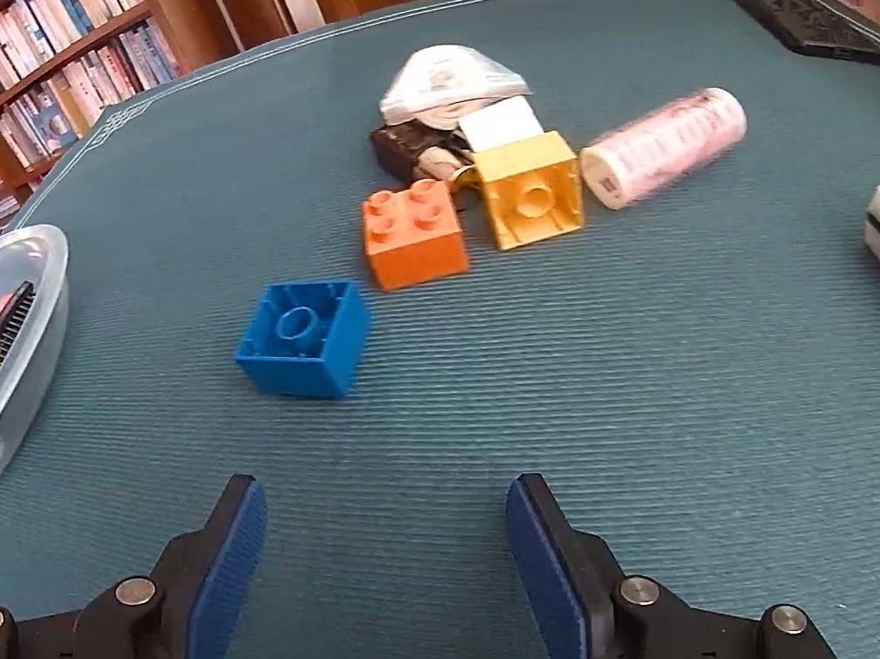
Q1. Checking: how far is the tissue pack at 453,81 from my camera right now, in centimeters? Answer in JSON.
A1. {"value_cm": 19}

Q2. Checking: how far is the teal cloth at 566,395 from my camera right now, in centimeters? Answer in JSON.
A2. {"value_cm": 14}

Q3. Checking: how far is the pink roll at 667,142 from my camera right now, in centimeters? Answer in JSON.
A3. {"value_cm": 16}

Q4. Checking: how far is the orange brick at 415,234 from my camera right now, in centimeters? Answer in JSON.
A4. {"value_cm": 17}

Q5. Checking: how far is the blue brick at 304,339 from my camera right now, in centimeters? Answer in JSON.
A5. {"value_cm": 16}

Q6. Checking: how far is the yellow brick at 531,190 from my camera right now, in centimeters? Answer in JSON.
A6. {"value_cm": 17}

